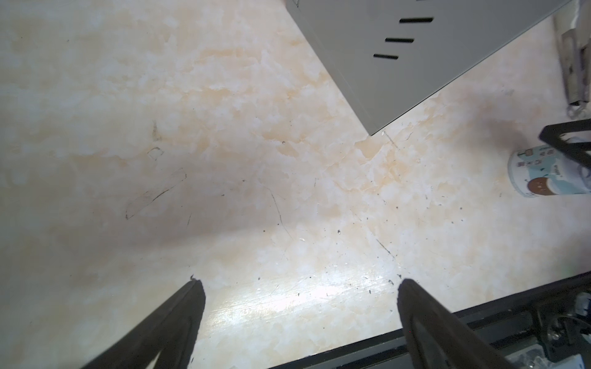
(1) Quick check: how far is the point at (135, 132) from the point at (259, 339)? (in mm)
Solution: Roughly 249 millimetres in a straight line.
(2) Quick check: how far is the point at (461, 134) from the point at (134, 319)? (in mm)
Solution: Roughly 473 millimetres in a straight line.
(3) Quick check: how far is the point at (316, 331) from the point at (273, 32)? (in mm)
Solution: Roughly 355 millimetres in a straight line.
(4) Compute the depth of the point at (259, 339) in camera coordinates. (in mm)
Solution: Around 220 millimetres.
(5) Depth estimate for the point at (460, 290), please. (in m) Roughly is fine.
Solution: 0.28 metres from the camera.
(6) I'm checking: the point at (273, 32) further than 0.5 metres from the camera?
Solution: no
